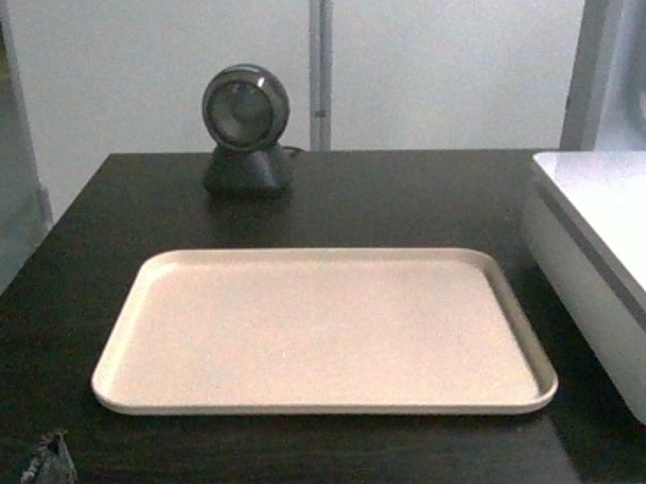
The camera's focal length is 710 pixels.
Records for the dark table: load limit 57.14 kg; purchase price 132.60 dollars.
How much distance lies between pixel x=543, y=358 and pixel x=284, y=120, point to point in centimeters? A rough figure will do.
40cm
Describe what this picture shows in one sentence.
An empty beige tray lies on a dark table, with a round black device on a stand behind it and part of a white, box-like object on the right.
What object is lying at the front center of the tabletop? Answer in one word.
Tray
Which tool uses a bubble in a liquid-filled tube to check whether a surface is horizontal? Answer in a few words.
A spirit level
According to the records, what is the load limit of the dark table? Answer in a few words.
57.14 kg
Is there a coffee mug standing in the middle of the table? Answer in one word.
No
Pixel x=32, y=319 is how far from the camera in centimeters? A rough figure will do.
54cm
